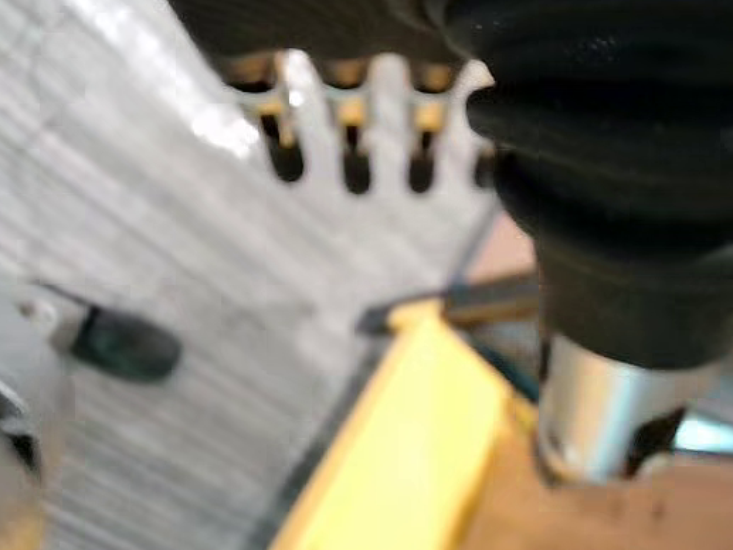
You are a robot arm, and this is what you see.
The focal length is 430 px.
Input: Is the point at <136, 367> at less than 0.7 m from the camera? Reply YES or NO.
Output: YES
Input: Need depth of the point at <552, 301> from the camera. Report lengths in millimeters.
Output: That's 109 mm.
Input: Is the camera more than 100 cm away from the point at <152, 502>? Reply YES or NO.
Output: NO
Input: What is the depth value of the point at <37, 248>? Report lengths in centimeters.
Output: It's about 48.2 cm away.
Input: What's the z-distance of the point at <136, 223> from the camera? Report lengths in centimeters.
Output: Approximately 53.7 cm.
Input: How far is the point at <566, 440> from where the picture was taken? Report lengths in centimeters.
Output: Estimated at 15.0 cm.
